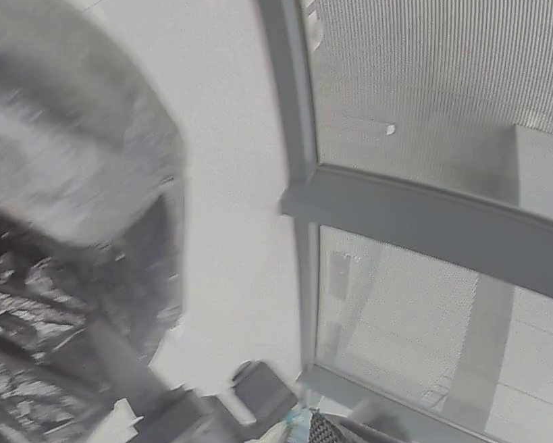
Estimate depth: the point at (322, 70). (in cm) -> 84.4 centimeters.
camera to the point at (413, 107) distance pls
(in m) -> 0.835 meters.
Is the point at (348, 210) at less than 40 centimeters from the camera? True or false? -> False.
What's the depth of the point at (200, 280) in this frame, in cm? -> 73.3 centimeters.
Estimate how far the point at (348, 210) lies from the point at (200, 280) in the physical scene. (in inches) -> 17.3 inches.
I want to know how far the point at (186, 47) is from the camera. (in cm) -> 51.8 centimeters.
